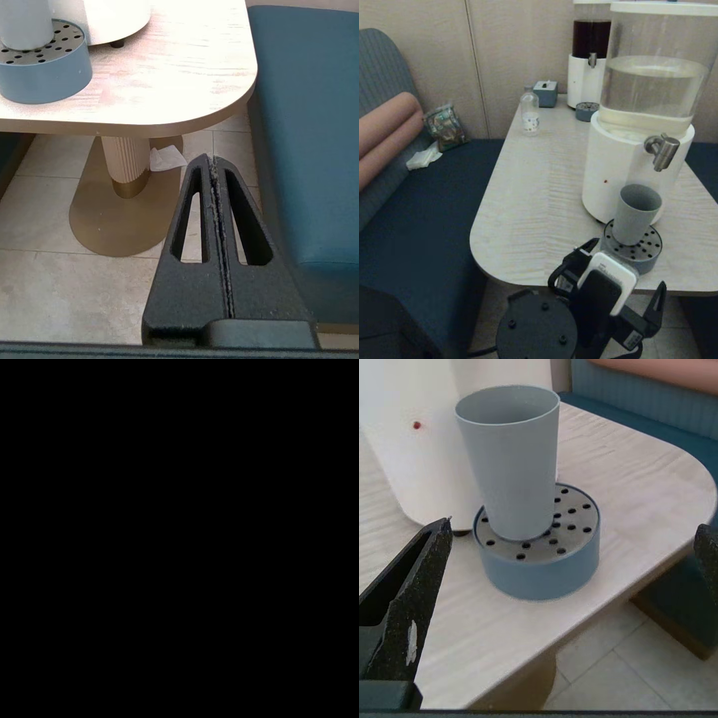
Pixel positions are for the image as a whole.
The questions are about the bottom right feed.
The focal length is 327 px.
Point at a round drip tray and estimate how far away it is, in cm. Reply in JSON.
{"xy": [543, 573], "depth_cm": 27.5}
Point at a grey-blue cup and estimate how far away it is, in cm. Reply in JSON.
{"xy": [516, 469], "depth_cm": 23.7}
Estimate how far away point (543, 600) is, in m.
0.30
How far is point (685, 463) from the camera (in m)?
0.45
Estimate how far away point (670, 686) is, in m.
0.91
